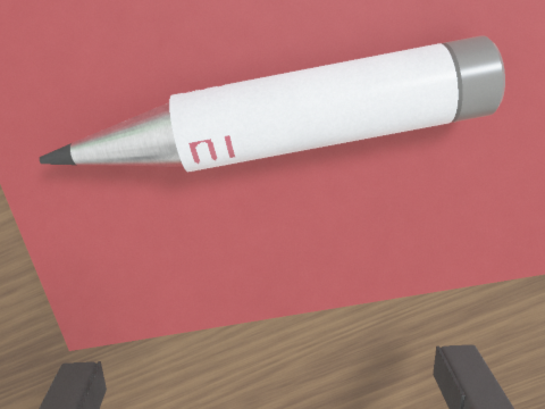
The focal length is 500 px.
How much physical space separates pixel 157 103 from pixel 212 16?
0.024 metres

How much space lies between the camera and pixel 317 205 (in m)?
0.133

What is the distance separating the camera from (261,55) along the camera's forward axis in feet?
0.383

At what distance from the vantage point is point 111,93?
11.8 centimetres

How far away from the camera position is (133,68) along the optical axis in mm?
116

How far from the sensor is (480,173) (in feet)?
0.433

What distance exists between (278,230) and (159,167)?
0.036m

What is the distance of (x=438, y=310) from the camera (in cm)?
15.0

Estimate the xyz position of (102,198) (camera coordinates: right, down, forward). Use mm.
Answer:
(-44, -2, 129)

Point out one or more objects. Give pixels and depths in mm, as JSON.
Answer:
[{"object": "marker", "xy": [303, 109], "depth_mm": 105}]

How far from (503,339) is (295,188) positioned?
0.084 metres

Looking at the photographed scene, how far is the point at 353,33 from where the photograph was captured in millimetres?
116

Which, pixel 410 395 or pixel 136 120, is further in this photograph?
pixel 410 395

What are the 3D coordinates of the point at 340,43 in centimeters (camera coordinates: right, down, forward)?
(1.6, -3.8, 11.7)

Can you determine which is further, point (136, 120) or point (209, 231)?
point (209, 231)

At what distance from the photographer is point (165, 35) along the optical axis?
114 mm

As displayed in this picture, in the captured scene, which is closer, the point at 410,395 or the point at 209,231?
the point at 209,231
